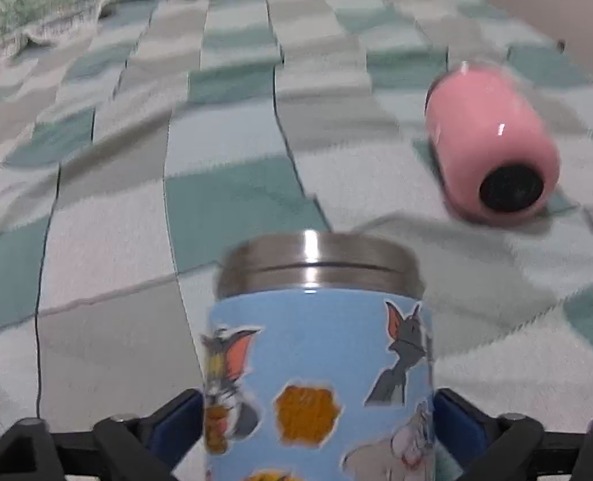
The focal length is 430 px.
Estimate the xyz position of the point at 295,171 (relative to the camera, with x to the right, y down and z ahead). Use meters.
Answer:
(-0.001, -0.053, 0.326)

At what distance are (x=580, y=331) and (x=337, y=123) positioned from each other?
0.262m

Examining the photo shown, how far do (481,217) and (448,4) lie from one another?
20.96 inches

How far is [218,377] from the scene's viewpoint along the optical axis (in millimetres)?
114

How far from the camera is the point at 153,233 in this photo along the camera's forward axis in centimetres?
28.7

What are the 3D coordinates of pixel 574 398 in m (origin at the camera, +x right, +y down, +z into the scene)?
(0.141, 0.077, 0.173)

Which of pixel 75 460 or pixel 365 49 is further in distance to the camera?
pixel 365 49

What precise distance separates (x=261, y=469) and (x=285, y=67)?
42.5 centimetres

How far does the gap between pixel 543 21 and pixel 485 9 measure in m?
1.380

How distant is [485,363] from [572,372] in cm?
5.1

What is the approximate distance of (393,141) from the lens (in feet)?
1.144

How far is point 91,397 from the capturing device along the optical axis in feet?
0.668

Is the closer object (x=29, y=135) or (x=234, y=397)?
(x=234, y=397)

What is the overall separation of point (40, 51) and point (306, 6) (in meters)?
0.491

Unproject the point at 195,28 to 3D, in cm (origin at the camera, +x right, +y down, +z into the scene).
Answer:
(-15.8, -33.3, 59.7)

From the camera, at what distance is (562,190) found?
0.301 meters

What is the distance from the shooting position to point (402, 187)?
30.4cm

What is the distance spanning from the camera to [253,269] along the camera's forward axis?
0.127m

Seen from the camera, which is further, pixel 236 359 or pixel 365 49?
pixel 365 49

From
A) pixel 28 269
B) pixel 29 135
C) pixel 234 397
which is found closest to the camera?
pixel 234 397

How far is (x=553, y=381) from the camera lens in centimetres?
18.3

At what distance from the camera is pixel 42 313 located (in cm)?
24.3

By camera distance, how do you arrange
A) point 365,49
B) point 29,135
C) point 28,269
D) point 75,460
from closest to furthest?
point 75,460, point 28,269, point 29,135, point 365,49
